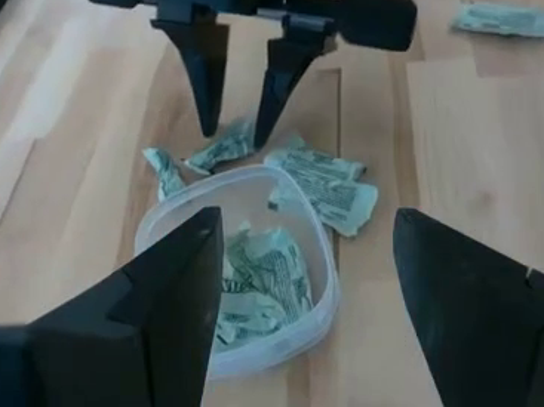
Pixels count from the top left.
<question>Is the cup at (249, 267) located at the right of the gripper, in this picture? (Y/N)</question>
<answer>N.</answer>
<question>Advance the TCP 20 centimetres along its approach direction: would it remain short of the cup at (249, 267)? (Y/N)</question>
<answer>N.</answer>
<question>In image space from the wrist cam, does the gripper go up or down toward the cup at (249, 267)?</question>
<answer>Down.</answer>
